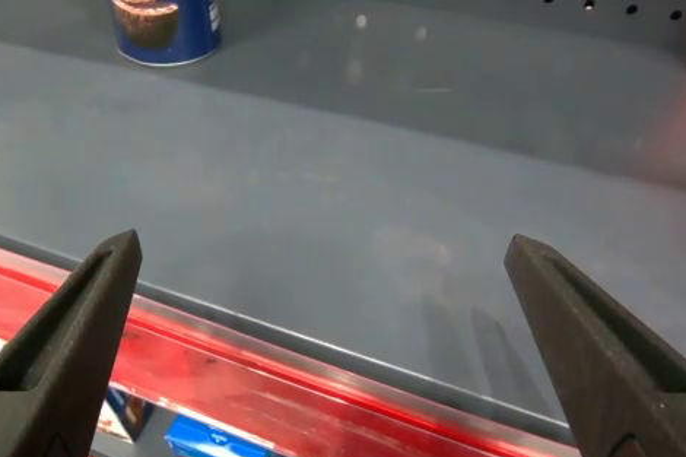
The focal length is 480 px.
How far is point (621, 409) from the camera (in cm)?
7.9
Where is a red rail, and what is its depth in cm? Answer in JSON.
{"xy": [426, 453], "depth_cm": 15.4}
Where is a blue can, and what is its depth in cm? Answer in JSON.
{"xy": [167, 29], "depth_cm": 25.5}
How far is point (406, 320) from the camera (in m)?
0.164
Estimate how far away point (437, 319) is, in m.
0.164
